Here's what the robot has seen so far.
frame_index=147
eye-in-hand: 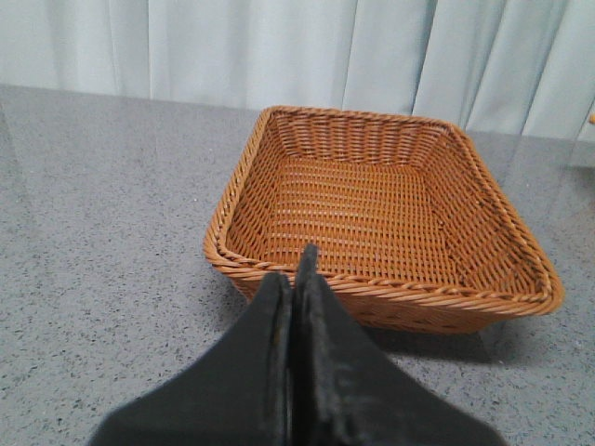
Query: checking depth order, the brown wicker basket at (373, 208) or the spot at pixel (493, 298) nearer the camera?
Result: The spot at pixel (493, 298).
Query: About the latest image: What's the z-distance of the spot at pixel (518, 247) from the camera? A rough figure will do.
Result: Roughly 14 inches.
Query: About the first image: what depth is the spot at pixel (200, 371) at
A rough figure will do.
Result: Roughly 3 inches.
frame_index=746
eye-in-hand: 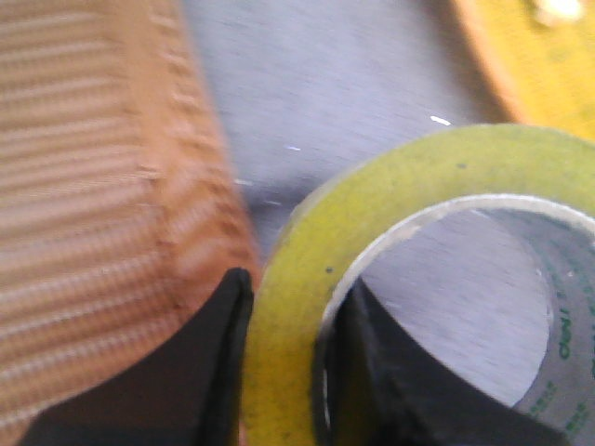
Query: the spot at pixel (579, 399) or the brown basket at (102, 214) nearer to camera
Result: The spot at pixel (579, 399).
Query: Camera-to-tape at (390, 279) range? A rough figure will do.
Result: Roughly 12 inches.
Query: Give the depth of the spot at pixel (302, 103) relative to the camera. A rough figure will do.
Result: Roughly 13 inches.
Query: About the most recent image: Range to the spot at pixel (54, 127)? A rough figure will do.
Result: Roughly 11 inches.
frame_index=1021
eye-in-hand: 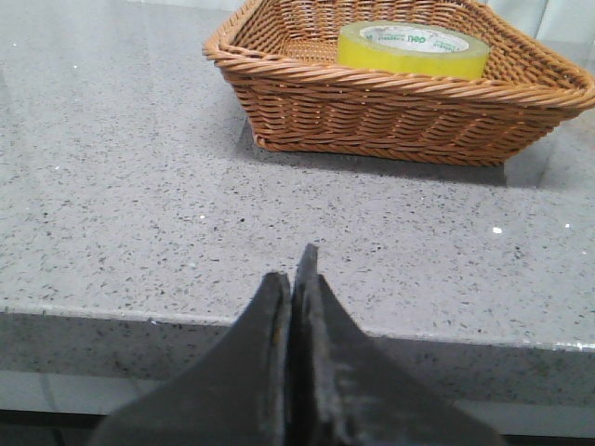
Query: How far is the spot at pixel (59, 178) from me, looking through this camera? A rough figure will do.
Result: Roughly 10 inches.
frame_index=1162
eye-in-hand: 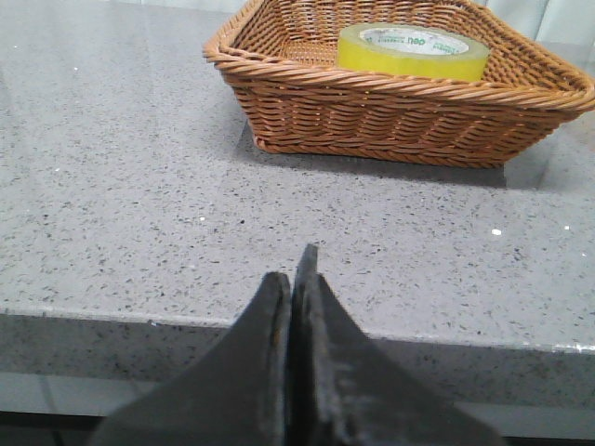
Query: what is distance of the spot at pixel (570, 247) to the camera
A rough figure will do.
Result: Roughly 10 inches.
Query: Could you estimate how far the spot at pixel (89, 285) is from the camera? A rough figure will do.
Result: Roughly 8 inches.
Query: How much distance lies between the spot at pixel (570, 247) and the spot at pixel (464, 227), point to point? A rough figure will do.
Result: Roughly 2 inches.
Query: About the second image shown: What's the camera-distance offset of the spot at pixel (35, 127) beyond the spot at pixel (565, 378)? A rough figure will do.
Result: Roughly 5 inches.
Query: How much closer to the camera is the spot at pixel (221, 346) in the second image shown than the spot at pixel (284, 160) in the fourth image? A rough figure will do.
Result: 9 inches.
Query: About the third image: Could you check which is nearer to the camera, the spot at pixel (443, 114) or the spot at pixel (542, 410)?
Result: The spot at pixel (542, 410).
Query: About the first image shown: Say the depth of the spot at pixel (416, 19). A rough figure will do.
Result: Roughly 27 inches.
